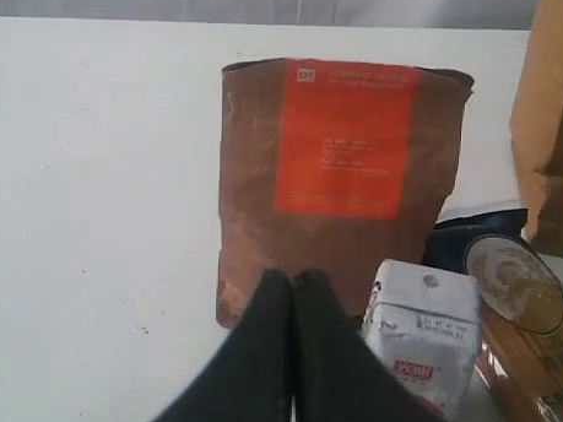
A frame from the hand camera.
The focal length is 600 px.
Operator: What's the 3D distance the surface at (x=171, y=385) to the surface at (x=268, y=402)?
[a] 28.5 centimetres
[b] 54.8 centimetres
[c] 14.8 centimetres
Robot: a
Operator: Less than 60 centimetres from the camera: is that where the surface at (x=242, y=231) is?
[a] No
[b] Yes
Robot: b
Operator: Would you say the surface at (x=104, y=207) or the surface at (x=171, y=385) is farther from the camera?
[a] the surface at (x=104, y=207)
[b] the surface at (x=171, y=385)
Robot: a
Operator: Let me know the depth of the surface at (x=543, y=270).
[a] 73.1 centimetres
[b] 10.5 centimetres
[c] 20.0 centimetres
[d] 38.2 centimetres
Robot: d
